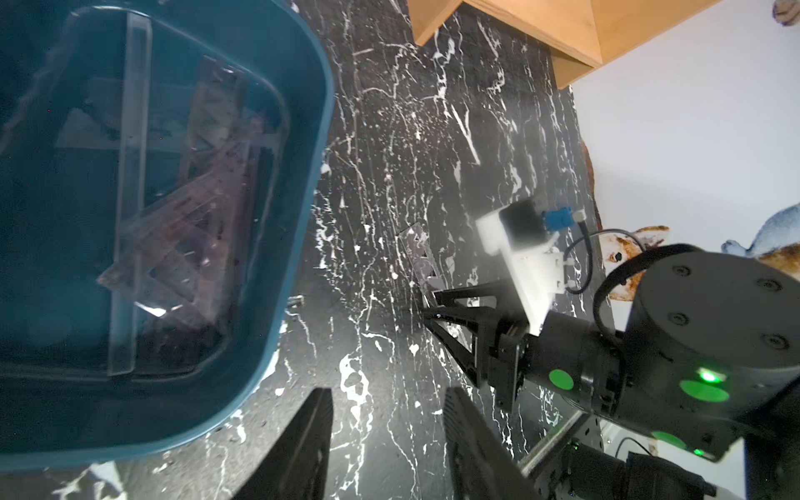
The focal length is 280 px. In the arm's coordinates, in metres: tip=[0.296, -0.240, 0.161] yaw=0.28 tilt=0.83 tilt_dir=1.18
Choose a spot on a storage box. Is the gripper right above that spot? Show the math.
Storage box: at (277, 303)
Going straight down, the gripper lands at: (281, 339)
Offset right in the picture ~ -0.019 m
Offset up in the picture ~ 0.028 m
Picture right, in the arm's axes = (cos(yaw), sin(yaw)) = (cos(0.28), sin(0.28)) = (0.961, 0.276)
Picture up, in the arm's axes = (-sin(yaw), cos(yaw)) = (-0.276, 0.961)
Move = offset right * picture right + offset up * picture up = -0.019 * (0.961, 0.276) + 0.028 * (-0.276, 0.961) = (-0.026, 0.022) m
Target = tip + move = (0.296, -0.240) + (-0.026, 0.022) = (0.270, -0.218) m
Length of the move = sqrt((-0.026)**2 + 0.022**2) = 0.034 m
Lined up (within 0.02 m)? 0.034 >= 0.02, so no
